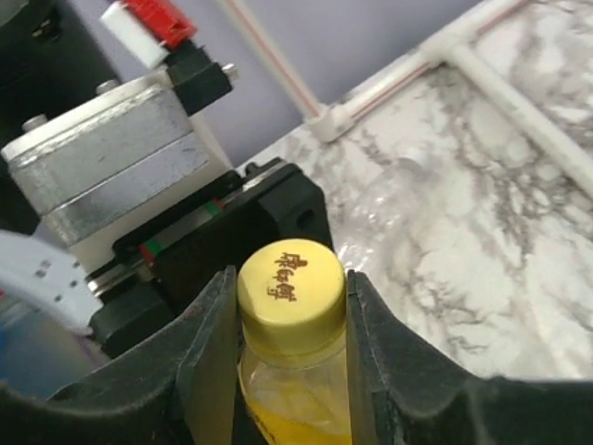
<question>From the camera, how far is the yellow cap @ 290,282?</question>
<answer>14.2 centimeters.</answer>
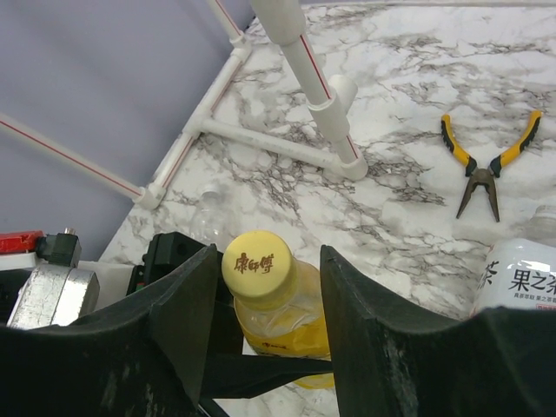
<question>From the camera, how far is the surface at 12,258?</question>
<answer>14.9 centimeters.</answer>
